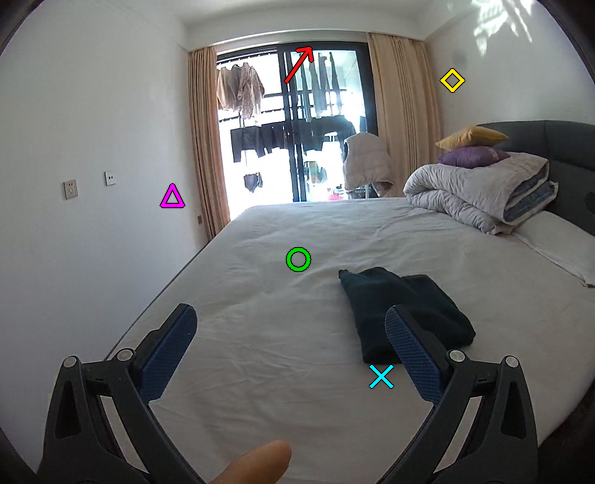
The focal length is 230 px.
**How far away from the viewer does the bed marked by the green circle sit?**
0.83 m

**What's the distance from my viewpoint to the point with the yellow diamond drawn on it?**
1.73 m

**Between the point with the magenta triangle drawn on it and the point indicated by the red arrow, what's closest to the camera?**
the point with the magenta triangle drawn on it

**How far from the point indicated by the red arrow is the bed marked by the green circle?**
3.25 m

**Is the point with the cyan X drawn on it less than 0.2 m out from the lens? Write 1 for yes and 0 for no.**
0

